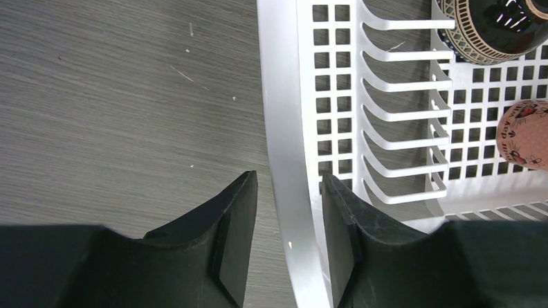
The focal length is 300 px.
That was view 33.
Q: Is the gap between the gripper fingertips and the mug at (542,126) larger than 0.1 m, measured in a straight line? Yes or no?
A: Yes
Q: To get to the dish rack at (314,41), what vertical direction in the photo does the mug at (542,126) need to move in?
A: Up
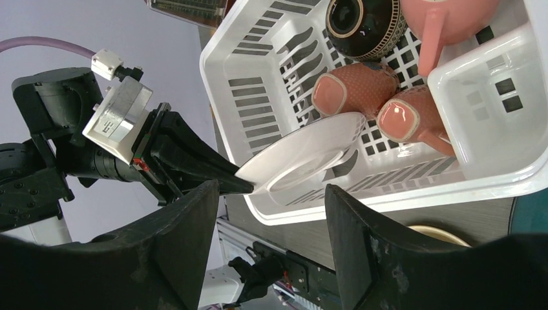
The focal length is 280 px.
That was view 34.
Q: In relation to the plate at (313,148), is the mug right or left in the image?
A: Right
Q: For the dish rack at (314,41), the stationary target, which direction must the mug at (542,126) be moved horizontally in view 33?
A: Left
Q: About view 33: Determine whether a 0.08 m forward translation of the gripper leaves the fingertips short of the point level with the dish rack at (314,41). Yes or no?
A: Yes
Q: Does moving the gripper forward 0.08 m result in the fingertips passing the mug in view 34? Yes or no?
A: No
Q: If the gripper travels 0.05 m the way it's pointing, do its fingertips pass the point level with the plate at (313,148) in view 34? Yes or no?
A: No
